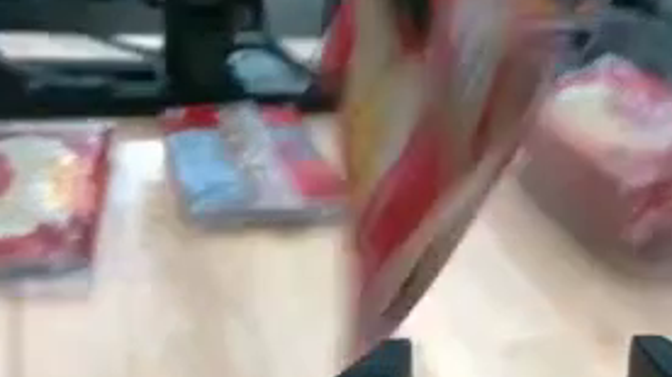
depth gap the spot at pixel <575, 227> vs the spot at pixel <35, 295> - 96 mm
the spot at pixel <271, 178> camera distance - 530 mm
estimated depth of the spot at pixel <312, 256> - 475 mm
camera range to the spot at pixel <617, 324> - 439 mm
